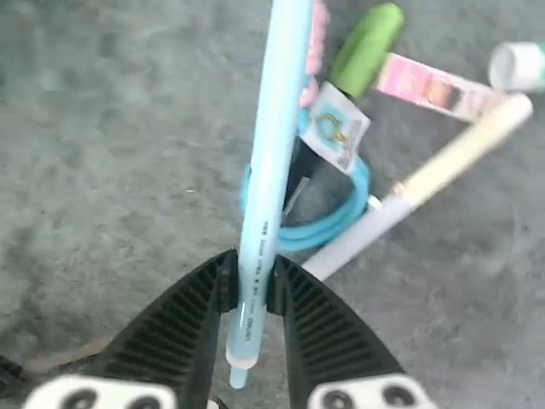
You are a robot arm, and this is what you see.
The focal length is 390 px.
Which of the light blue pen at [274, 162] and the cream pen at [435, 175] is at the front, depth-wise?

The light blue pen, it seems.

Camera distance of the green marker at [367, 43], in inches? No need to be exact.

Somewhere near 6 inches.

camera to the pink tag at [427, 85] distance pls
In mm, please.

The camera is 167 millimeters from the pink tag at [427, 85].

